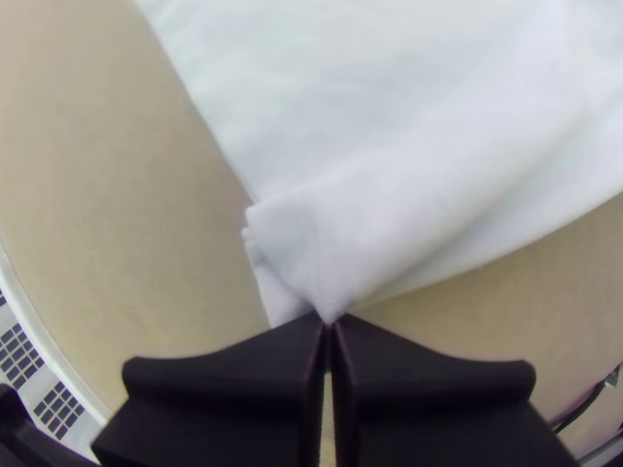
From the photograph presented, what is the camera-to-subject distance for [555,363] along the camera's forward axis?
0.498ft

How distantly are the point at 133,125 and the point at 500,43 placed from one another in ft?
0.62

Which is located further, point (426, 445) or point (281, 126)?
point (281, 126)

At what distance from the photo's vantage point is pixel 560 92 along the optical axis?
10.3cm

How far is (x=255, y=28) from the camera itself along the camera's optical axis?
0.11 meters

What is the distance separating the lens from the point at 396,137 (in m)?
0.12

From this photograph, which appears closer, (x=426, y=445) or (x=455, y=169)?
(x=426, y=445)

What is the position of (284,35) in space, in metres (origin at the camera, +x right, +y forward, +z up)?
(-0.013, 0.112, 0.088)

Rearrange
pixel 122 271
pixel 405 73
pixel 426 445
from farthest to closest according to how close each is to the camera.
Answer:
1. pixel 122 271
2. pixel 405 73
3. pixel 426 445

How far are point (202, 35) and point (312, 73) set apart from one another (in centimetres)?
5.9

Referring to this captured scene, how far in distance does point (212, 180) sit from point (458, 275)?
12.8 cm

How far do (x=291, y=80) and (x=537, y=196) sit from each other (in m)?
0.13

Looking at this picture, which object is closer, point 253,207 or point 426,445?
point 426,445

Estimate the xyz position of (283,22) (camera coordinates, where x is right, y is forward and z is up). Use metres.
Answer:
(-0.014, 0.110, 0.095)

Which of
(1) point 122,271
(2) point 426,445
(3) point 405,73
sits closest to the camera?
(2) point 426,445

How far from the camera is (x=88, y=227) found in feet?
0.47

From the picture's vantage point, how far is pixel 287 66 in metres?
0.12

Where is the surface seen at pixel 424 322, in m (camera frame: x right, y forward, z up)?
(0.059, 0.145, -0.047)

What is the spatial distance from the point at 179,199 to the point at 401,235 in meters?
0.10

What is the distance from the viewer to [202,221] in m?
0.14

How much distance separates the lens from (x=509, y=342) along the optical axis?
0.15 m

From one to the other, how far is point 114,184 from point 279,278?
0.10m

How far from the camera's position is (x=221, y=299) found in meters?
0.15
